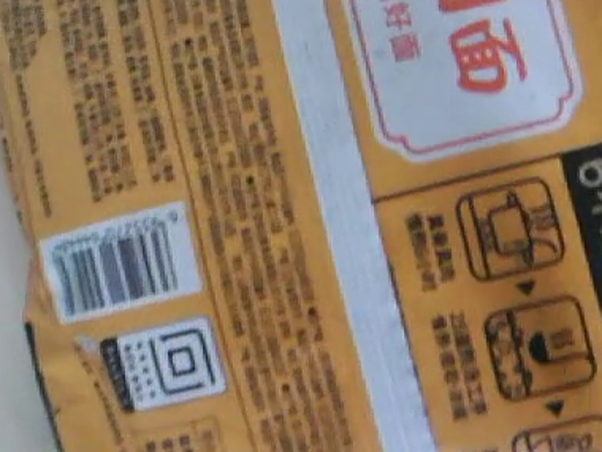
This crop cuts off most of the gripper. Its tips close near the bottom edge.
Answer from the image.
What about the orange-brown bag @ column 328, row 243, within 0.08 m of the jaw tips? Reply YES or NO. YES
